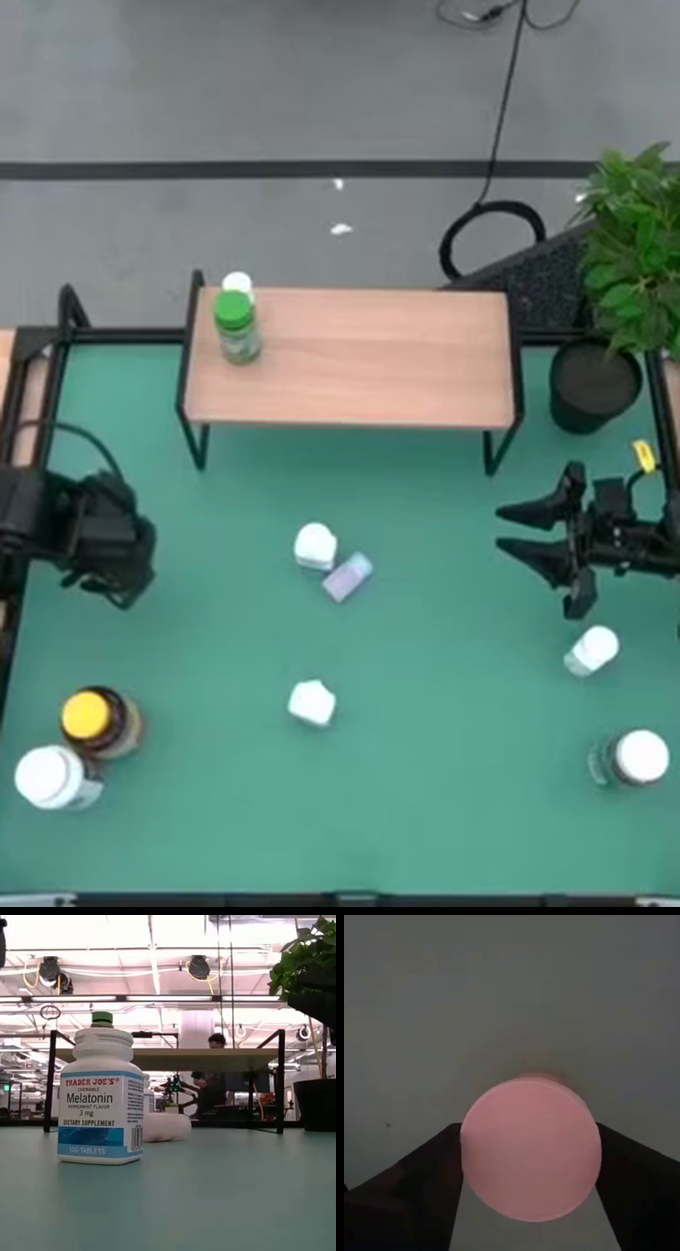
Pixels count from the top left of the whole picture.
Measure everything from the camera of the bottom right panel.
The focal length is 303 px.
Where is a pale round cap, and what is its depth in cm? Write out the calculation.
Pixel: (531, 1147)
Edge pixels: (531, 1077), (531, 1221)
Apparent span = 1221 − 1077 = 144 px
Real span ≈ 4.7 cm
Distance = focal length × real span / apparent span = 303 × 4.7 / 144 = 9.9 cm
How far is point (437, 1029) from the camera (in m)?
0.164
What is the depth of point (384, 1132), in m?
0.175
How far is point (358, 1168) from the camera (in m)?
0.177
